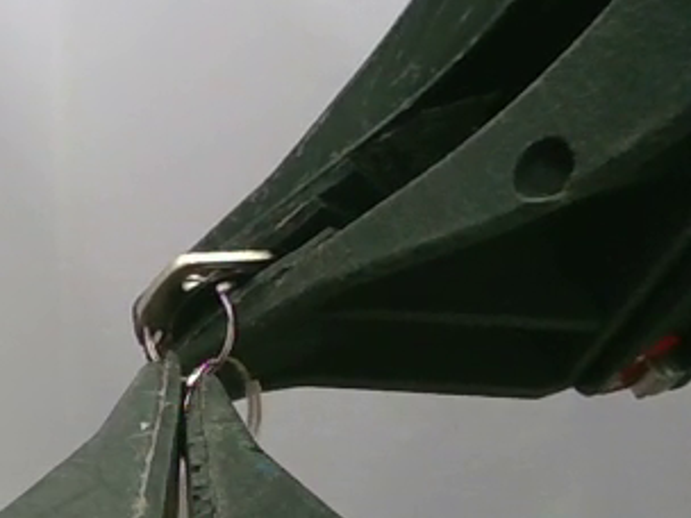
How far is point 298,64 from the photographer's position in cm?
72.0

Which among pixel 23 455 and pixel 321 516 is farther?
pixel 23 455

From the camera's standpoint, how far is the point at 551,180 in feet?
0.433

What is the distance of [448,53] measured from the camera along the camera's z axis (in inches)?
5.62

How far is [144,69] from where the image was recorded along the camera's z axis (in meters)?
0.739

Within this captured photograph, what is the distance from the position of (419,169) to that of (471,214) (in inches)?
0.91

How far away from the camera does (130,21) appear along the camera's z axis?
732 millimetres

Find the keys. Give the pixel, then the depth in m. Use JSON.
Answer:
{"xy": [203, 264], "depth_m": 0.152}

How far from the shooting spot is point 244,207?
157 millimetres

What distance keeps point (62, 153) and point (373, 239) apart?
681 mm

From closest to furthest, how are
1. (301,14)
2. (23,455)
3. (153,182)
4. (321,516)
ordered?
(321,516) < (301,14) < (153,182) < (23,455)

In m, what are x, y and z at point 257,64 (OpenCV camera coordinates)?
(-0.072, -0.157, 0.725)

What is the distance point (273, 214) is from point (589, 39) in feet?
0.186

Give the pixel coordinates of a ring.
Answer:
[226,353]

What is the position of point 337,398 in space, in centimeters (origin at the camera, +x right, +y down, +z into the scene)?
(-0.9, 12.2, 78.3)

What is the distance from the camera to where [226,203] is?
2.467ft

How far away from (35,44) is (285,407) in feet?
1.275

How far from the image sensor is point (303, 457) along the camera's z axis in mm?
800

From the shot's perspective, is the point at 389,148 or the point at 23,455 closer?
the point at 389,148
